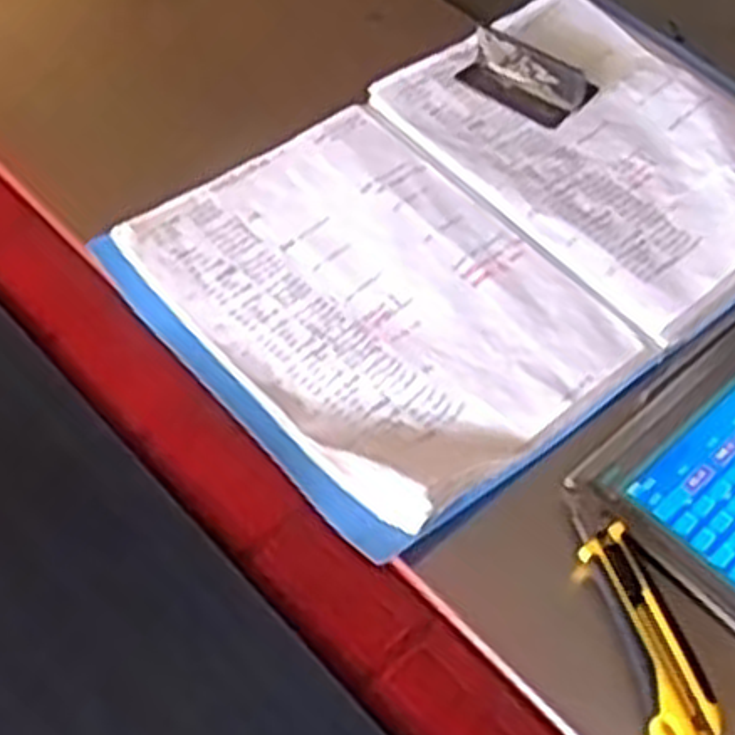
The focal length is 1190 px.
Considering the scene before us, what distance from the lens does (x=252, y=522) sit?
0.687 m

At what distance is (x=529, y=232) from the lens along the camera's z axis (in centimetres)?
79.2

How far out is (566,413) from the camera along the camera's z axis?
71.7cm

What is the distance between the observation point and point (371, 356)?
2.439ft

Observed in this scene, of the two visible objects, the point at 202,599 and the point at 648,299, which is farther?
the point at 648,299

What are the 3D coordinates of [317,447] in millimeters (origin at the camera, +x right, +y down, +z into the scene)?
(-27, 45, 703)

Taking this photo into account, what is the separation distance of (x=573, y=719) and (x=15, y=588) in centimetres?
30.5

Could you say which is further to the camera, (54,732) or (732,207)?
(732,207)

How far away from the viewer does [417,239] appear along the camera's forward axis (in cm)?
78.9

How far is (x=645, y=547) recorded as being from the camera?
0.667m

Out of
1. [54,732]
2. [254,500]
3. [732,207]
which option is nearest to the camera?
[54,732]

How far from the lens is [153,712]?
0.636m

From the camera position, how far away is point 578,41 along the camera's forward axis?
35.59 inches

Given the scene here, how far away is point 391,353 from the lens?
2.436 feet

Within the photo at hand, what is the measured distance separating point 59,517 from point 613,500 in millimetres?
313

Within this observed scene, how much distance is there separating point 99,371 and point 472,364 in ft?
0.747

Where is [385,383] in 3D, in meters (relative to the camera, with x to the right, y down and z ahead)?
(0.012, 0.009, 0.732)

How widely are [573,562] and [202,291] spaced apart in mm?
291

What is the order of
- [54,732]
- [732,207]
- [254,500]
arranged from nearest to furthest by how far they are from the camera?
[54,732] → [254,500] → [732,207]

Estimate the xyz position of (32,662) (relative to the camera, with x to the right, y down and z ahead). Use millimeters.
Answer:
(-171, 150, 656)

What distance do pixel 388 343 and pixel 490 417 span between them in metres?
0.081

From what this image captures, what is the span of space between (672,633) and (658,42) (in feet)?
1.599

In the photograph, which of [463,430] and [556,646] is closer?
[556,646]
